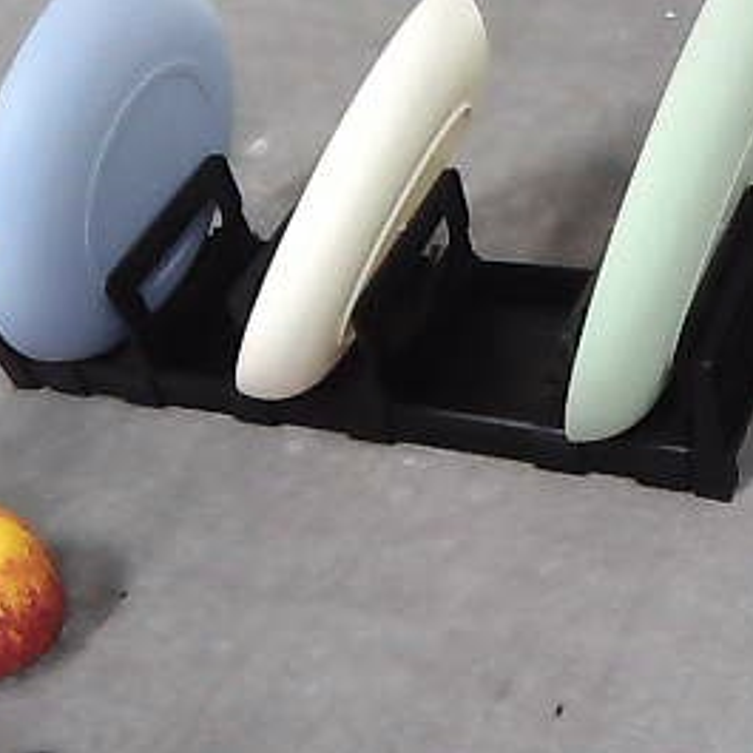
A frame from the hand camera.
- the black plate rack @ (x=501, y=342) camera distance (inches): 24.1
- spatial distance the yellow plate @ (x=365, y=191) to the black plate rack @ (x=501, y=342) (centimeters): 14.9
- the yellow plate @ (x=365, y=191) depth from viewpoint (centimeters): 47.6
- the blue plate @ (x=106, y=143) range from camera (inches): 21.5
